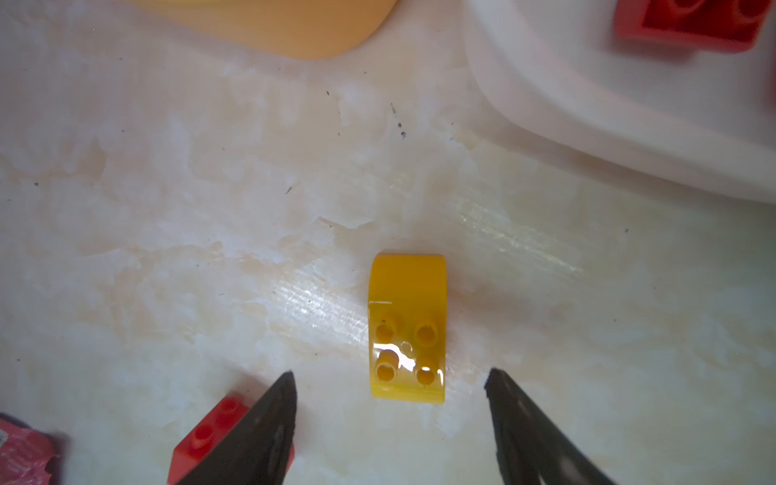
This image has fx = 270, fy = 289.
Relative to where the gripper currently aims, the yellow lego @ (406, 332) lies 7 mm right and 5 mm up.
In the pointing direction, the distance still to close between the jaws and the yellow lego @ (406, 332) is 19 mm.
